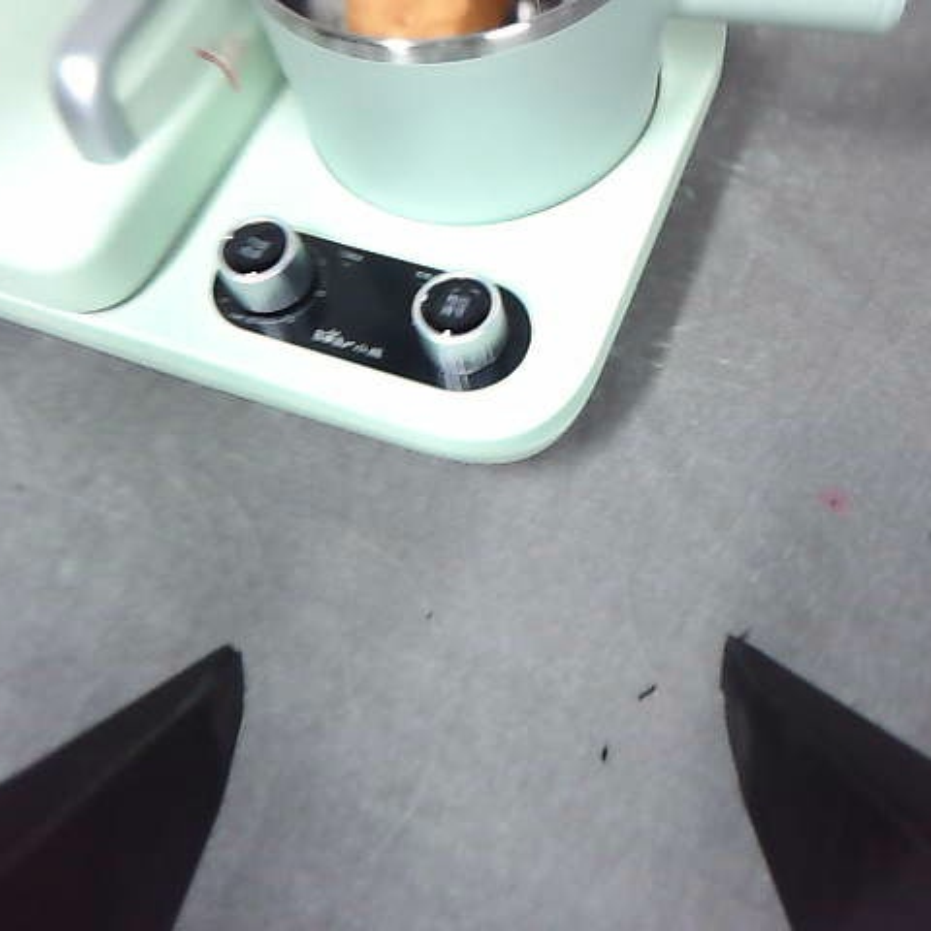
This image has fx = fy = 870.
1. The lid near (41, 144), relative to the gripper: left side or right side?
The lid near (41, 144)? left.
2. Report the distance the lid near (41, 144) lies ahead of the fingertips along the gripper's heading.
Estimated 27.9 centimeters.
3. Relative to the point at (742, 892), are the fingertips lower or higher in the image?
In the image, the fingertips appear higher than the point at (742, 892).
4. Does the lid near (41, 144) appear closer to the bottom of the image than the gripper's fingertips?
No.
